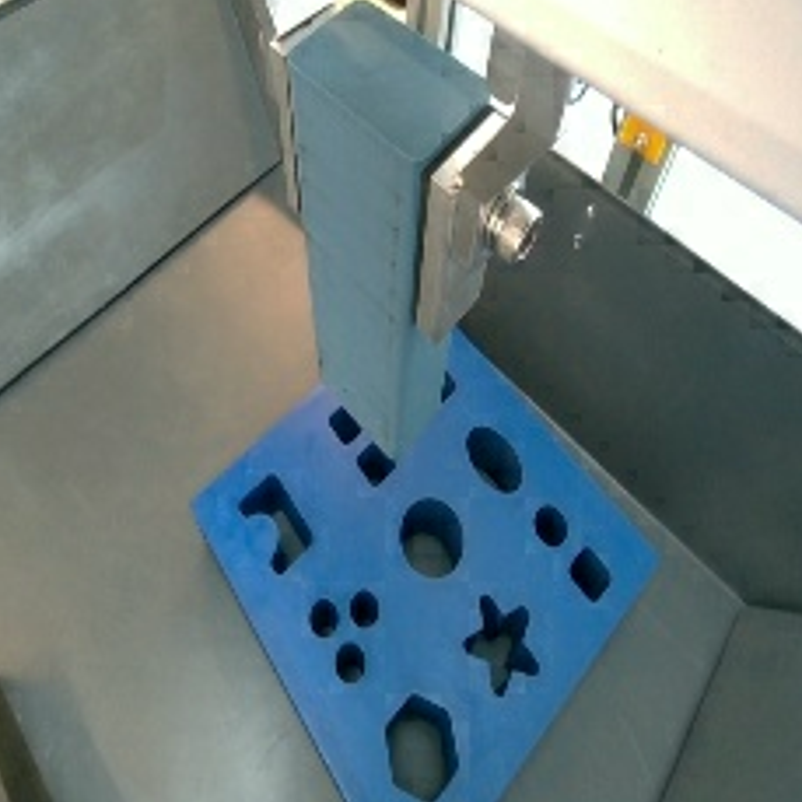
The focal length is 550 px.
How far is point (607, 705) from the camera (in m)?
0.369
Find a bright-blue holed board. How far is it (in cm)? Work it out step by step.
Position in the image: (460, 590)
Edges: (292, 693), (568, 455)
Apparent size = sqrt((568 - 292)^2 + (693 - 455)^2) = 364 px
Physical size: about 22.6 cm
Distance = focal length * physical size / apparent size = 550 * 22.6 / 364 = 34.1 cm
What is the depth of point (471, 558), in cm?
36.3
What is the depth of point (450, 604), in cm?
35.0
